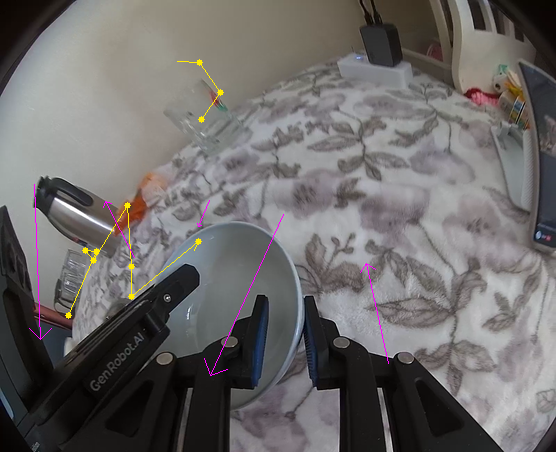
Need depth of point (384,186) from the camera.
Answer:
I'd say 16 centimeters.
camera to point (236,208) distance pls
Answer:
Somewhere near 24 centimeters.
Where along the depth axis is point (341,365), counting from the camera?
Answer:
Somewhere near 7 centimeters.
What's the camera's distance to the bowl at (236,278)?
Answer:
Somewhere near 15 centimeters.
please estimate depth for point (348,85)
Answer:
Somewhere near 25 centimeters.
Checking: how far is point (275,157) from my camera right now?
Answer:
It's roughly 25 centimeters from the lens.
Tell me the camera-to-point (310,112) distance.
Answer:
That's 25 centimeters.
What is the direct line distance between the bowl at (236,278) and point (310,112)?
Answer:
Estimated: 24 centimeters.
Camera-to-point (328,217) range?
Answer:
Estimated at 18 centimeters.
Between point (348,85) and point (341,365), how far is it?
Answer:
That's roughly 35 centimeters.
